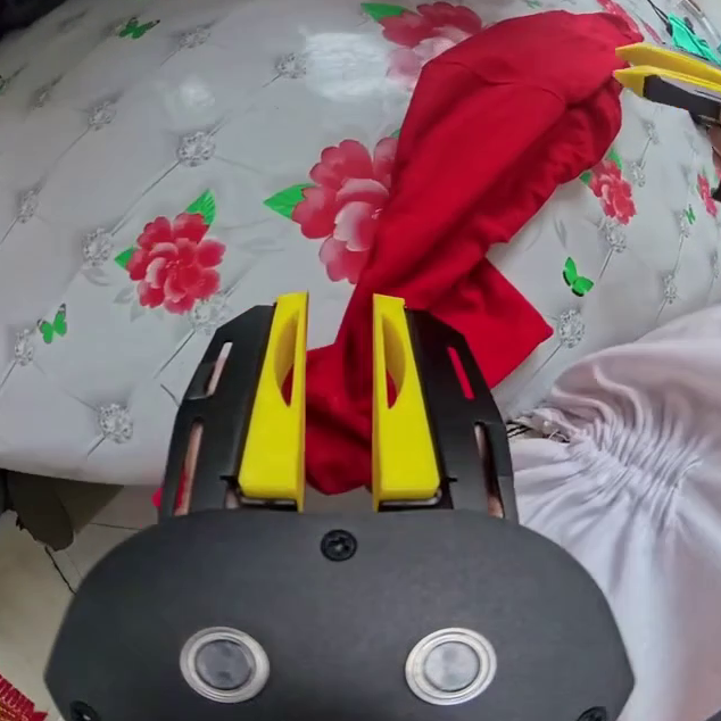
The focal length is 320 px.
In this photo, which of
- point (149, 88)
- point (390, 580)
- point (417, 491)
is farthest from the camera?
point (149, 88)

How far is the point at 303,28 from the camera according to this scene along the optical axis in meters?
0.21

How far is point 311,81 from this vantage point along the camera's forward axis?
22.7cm

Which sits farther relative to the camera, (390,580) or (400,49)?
(400,49)

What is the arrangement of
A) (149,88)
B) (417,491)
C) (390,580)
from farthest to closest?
(149,88) > (417,491) > (390,580)

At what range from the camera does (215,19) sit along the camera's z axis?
198 millimetres

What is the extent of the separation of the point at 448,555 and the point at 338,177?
0.27 metres

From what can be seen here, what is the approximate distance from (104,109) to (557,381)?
548 millimetres

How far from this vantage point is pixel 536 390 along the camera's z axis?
0.28 m

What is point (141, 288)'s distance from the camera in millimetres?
233

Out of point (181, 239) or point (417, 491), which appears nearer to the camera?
point (417, 491)

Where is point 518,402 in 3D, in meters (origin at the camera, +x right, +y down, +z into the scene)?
(0.149, 0.044, 0.286)

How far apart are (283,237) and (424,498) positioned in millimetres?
233

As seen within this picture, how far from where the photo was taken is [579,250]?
274 mm

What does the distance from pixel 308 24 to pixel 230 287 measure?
0.30m

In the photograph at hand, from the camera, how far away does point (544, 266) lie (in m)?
0.27

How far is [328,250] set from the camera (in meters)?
0.25

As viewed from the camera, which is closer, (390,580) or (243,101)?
(390,580)

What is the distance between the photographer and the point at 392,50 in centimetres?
23.0

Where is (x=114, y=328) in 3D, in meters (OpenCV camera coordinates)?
(-0.218, -0.019, 0.233)

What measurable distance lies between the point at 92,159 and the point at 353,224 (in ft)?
0.92

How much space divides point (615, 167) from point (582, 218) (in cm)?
11.0

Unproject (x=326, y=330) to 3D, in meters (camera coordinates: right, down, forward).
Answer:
(-0.027, -0.024, 0.258)
